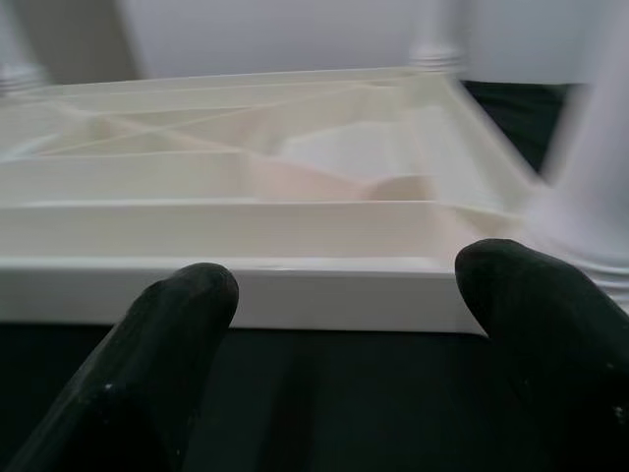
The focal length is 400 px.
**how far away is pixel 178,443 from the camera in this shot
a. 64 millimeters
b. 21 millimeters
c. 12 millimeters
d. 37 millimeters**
a

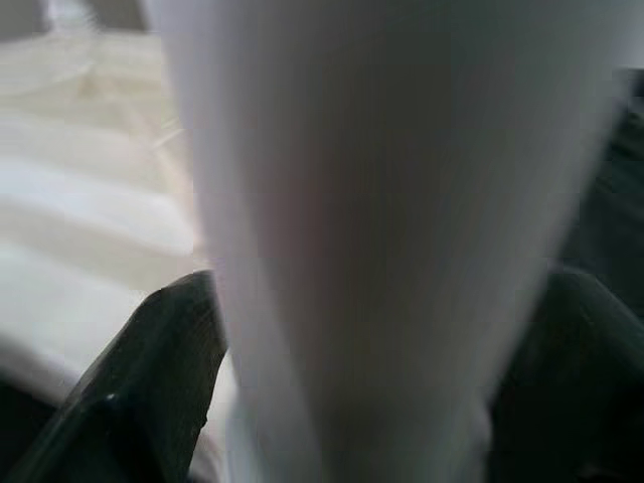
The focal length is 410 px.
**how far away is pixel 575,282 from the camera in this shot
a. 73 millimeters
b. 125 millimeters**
a

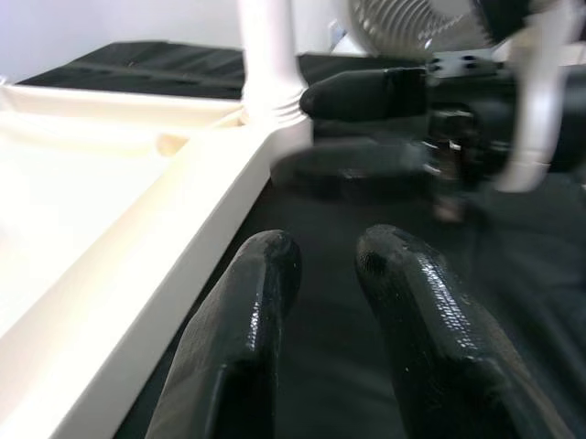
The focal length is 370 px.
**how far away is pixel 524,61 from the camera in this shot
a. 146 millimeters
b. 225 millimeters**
a

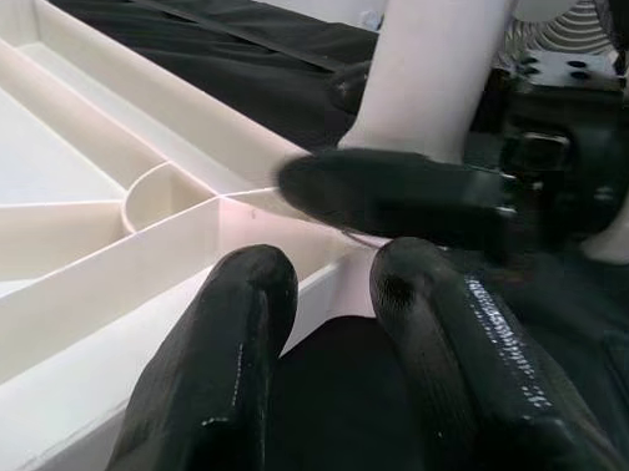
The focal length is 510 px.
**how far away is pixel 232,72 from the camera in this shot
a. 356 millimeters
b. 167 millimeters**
a

